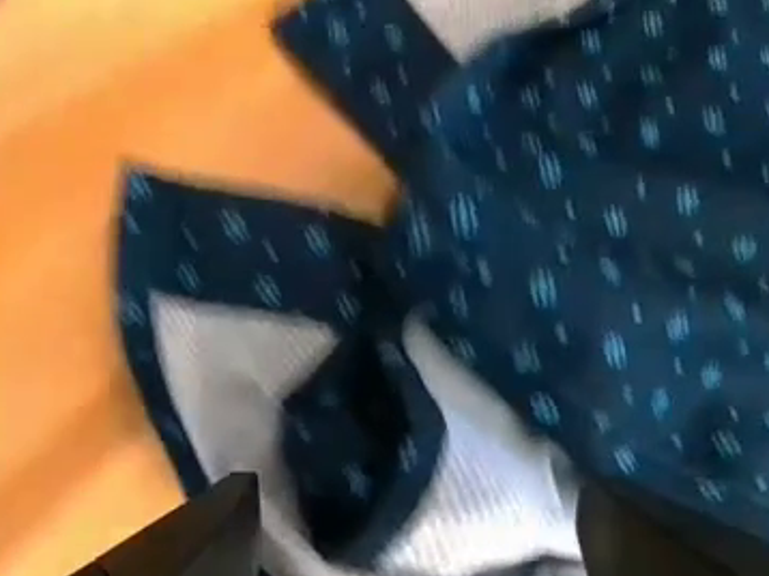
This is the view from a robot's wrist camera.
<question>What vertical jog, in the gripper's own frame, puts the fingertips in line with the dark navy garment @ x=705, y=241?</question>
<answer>Up 30 mm.</answer>
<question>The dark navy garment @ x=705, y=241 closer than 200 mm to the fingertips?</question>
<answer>Yes.</answer>
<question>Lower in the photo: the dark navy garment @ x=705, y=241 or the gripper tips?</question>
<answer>The gripper tips.</answer>
